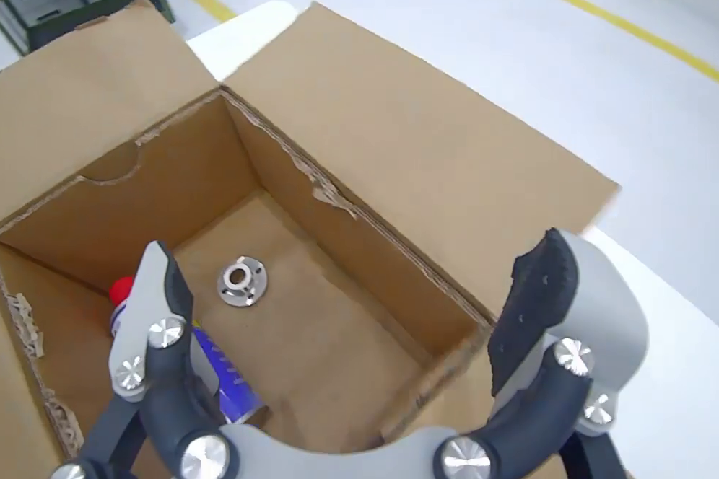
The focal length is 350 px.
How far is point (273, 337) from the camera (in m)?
0.35
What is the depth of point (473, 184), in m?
0.23
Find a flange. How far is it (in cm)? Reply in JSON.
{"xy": [243, 283], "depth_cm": 36.5}
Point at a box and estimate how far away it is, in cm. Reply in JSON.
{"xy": [406, 146], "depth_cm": 24.6}
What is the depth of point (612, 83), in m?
1.39
